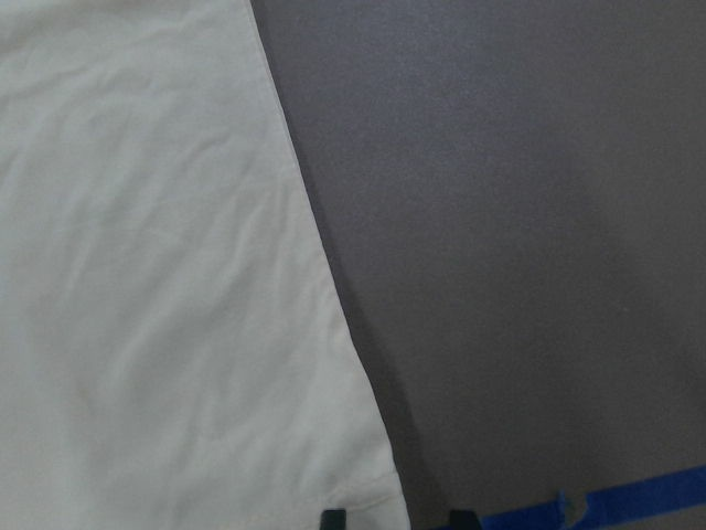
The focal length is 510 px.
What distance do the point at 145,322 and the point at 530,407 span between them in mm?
132

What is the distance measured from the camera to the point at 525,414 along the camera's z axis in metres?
0.161

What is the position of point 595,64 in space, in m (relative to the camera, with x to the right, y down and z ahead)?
(0.093, -0.076, 0.196)

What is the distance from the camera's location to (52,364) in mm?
177

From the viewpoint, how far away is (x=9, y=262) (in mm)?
190

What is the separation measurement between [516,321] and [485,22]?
0.122 meters

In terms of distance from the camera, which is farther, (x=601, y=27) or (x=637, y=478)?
(x=601, y=27)

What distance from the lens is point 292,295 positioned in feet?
0.582

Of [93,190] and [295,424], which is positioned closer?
[295,424]

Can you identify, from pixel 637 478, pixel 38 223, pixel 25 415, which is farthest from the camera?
pixel 38 223

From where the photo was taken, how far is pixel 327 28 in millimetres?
212

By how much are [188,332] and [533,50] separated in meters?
0.169

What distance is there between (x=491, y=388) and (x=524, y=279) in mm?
38

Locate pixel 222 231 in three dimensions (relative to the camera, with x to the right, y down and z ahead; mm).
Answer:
(-48, -12, 187)

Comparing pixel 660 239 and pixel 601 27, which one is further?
pixel 601 27

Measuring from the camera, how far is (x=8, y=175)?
0.662ft

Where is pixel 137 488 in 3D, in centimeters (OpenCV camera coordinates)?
(-6.9, 7.2, 16.2)

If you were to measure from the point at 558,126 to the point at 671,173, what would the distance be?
4.2 centimetres

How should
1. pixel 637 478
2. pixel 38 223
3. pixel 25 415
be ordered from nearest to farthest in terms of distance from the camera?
pixel 637 478, pixel 25 415, pixel 38 223

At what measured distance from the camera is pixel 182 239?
187 millimetres

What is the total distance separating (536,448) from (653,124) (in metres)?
0.124

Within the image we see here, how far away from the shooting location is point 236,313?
0.177 m

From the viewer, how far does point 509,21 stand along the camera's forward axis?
205 millimetres
